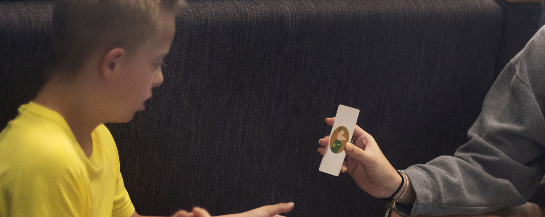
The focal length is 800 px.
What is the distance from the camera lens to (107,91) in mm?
1111

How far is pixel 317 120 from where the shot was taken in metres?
1.66

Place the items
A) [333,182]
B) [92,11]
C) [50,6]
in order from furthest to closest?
[333,182], [50,6], [92,11]

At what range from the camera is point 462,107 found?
6.00 ft

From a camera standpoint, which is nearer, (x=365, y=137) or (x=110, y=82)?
(x=110, y=82)

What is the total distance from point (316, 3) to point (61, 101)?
647mm

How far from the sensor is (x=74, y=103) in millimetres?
1117

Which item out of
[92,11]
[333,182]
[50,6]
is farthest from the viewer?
[333,182]

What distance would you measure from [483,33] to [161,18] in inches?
36.6

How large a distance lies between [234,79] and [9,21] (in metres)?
0.42

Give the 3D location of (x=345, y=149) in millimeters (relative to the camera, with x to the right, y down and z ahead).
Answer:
(137, 76, 1483)

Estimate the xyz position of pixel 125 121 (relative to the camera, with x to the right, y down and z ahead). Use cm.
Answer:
(-21, 2, 115)

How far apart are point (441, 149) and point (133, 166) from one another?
0.74 meters

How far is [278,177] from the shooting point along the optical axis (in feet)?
5.48

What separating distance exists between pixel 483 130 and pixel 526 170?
0.13 m

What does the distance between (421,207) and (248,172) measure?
1.17ft

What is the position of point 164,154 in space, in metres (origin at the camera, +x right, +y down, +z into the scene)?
(-0.20, 0.09, 1.52)

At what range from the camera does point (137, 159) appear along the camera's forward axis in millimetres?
1497

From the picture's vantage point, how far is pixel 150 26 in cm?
110

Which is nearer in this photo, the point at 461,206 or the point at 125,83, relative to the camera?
the point at 125,83

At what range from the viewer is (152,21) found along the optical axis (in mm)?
1099

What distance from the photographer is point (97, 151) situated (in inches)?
47.3
